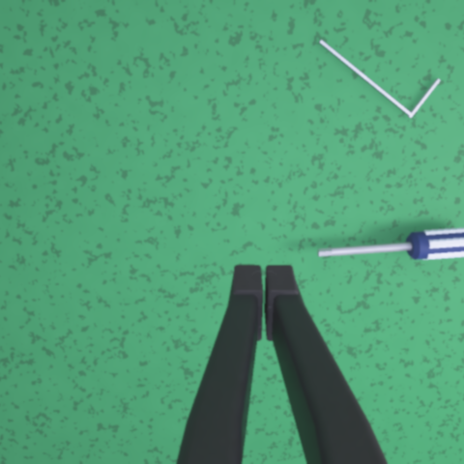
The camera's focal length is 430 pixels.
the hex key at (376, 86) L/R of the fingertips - Right.
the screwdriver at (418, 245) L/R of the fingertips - Right.
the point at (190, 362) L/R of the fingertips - Left.
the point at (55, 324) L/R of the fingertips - Left.
